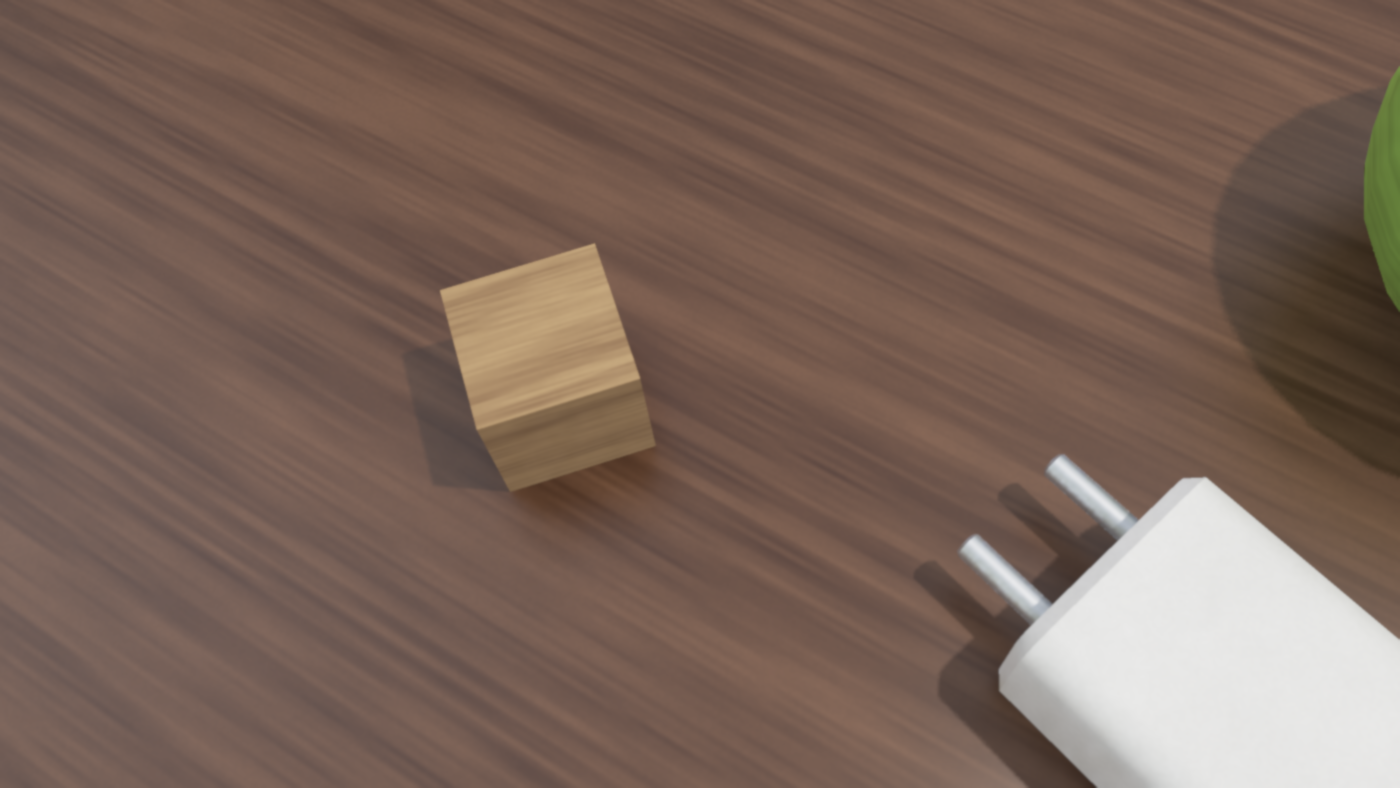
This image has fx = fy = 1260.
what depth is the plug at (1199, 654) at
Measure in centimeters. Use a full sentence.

The estimated depth of the plug at (1199, 654) from the camera is 16.7 cm.

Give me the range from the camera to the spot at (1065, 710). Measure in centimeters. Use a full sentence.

The distance between the lens and the spot at (1065, 710) is 17.0 cm.

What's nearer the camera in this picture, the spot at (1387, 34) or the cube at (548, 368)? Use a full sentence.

Between the spot at (1387, 34) and the cube at (548, 368), the one closer to the camera is the cube at (548, 368).

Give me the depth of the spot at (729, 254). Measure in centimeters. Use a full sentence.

The z-distance from the camera to the spot at (729, 254) is 22.8 cm.

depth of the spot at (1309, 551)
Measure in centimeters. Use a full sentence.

By my estimate, the spot at (1309, 551) is 19.8 cm from the camera.

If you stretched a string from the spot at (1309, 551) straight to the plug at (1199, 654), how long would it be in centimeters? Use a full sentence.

The distance of the spot at (1309, 551) from the plug at (1199, 654) is about 4.4 cm.

